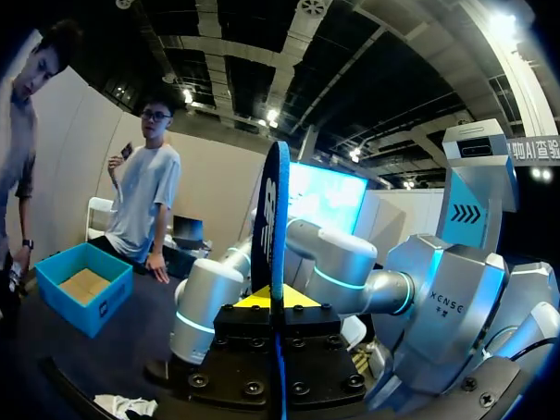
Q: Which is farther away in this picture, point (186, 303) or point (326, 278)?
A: Point (326, 278).
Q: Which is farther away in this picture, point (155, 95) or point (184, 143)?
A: Point (184, 143).
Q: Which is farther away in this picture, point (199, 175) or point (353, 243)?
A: Point (199, 175).
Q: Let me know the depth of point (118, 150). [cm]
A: It's about 176.4 centimeters away.
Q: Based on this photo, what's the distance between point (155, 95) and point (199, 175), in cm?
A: Estimated: 155.0 centimeters.
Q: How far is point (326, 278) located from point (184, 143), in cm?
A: About 248.7 centimeters.
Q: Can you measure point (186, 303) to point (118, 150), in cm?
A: About 256.4 centimeters apart.
